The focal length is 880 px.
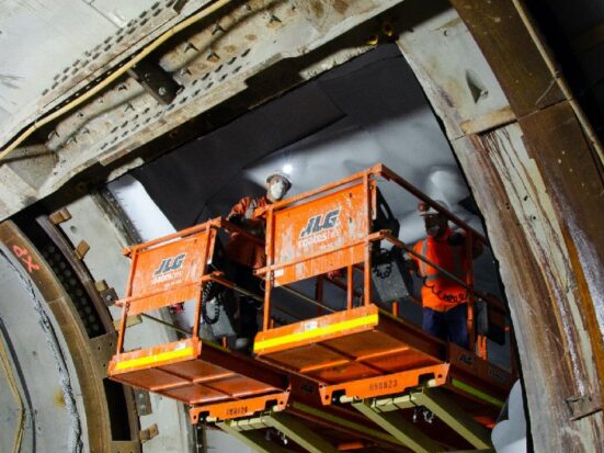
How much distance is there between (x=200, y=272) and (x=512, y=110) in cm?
283

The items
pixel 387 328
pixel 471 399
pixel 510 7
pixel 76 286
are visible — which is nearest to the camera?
pixel 510 7

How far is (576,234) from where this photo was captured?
4.27m

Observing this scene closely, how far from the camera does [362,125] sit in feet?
22.8

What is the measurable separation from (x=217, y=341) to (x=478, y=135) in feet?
11.1

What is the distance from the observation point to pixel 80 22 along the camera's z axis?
230 inches

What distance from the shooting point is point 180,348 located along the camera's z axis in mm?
5998

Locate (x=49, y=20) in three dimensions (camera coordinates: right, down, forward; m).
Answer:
(-1.68, -1.38, 5.91)

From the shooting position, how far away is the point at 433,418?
646cm

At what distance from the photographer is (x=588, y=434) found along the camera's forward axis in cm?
434

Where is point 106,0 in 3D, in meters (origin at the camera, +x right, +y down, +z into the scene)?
(-1.25, -1.44, 5.64)

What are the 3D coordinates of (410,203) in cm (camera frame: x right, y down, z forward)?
(94, -20, 760)

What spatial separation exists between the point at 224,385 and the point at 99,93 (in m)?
2.30

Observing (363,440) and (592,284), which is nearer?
(592,284)

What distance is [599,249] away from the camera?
13.7 feet

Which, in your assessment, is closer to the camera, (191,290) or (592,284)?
(592,284)

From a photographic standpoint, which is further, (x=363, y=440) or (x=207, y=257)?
(x=363, y=440)

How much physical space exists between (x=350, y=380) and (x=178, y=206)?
95.7 inches

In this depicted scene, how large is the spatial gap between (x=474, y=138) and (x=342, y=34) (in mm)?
930

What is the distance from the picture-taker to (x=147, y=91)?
5717 millimetres

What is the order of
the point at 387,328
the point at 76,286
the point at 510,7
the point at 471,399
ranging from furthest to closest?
the point at 76,286, the point at 471,399, the point at 387,328, the point at 510,7

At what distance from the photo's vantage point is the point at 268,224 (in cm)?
607

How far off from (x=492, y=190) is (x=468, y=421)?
76.0 inches
